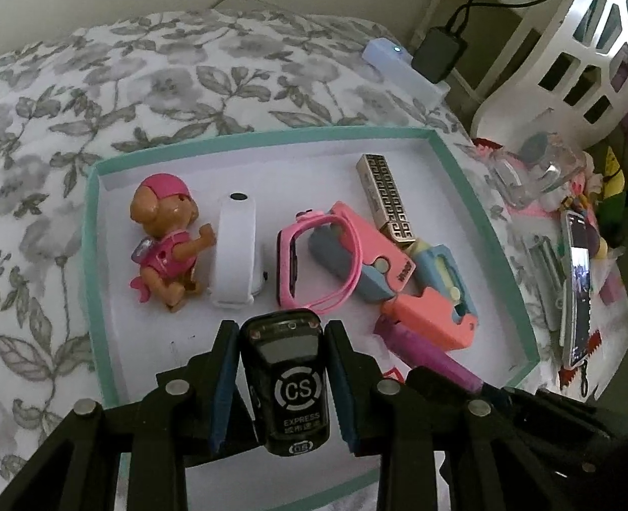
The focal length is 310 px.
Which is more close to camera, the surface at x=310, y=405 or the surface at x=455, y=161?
surface at x=310, y=405
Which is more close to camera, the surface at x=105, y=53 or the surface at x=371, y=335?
surface at x=371, y=335
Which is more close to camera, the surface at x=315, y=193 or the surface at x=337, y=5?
surface at x=315, y=193
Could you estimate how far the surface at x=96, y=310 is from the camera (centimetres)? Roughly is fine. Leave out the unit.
13
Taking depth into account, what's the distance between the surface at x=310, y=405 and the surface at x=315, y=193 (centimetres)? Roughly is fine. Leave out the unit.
16
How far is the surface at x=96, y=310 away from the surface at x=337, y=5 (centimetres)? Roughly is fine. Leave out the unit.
54
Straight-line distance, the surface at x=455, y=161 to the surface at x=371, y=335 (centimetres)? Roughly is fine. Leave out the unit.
17
